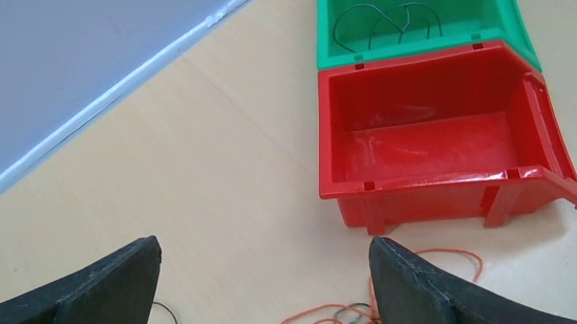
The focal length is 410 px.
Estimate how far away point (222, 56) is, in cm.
50.2
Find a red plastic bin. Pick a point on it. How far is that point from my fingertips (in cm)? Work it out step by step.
Where the fingertips would meet: at (263, 244), depth ≈ 14.9 cm
Red plastic bin: at (448, 133), depth ≈ 36.5 cm
Ahead = object depth - fingertip depth = 36.5 - 14.9 = 21.6 cm
Right of the fingertips ≈ 15.6 cm
Down from the fingertips ≈ -7.5 cm
Total distance = √(ahead² + right² + down²) = √(21.6² + 15.6² + (-7.5)²) = 27.7 cm
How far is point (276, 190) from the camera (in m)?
0.390
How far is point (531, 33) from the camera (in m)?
0.392
